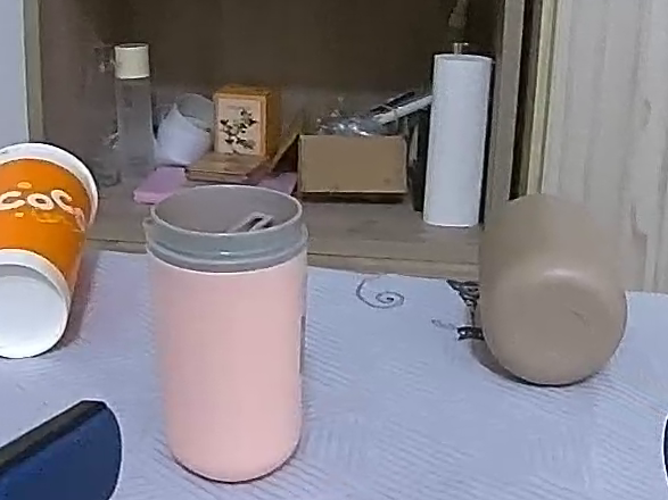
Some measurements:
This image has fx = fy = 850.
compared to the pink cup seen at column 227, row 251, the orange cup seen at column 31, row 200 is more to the left in this shot.
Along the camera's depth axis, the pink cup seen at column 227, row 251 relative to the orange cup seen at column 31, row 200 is closer.
